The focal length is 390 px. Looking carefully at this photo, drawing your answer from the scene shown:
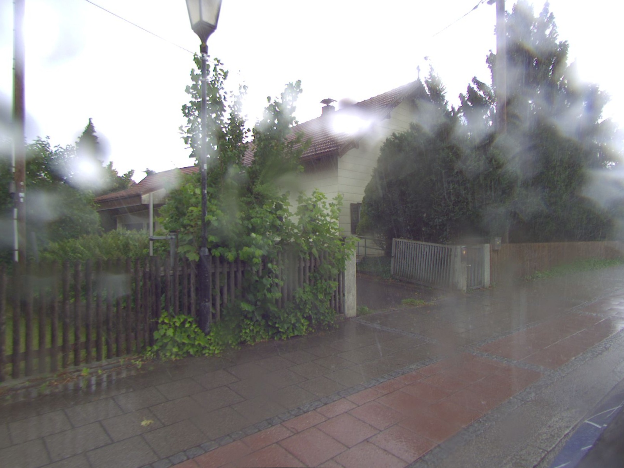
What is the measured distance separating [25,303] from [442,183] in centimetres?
910

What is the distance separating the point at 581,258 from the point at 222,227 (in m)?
15.0

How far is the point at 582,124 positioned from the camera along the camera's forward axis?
15.6m

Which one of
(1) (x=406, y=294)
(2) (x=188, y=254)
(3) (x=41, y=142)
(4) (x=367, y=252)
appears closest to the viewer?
(2) (x=188, y=254)

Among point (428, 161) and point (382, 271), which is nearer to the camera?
point (428, 161)

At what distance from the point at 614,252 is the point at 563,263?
256 inches

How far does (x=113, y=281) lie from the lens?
151 inches

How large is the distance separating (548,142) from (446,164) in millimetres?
7291

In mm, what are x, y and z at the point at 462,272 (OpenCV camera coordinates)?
(3404, 832, 9085)

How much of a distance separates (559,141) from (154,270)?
49.0 feet

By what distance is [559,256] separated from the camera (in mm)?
13561

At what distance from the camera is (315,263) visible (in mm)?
5886

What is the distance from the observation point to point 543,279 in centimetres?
1211

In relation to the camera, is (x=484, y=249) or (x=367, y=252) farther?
(x=367, y=252)

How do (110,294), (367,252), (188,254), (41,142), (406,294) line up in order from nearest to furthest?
(188,254), (110,294), (406,294), (41,142), (367,252)

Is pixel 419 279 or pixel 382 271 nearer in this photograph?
pixel 419 279

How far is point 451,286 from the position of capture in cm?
917

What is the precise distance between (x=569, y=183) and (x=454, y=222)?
784cm

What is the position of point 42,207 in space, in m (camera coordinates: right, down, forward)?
(-6.56, -0.62, 8.99)

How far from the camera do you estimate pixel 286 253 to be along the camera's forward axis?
5.60 m

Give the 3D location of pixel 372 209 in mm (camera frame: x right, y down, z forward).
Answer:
(1662, -656, 10950)

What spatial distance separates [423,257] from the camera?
1158cm

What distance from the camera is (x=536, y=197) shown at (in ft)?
49.0
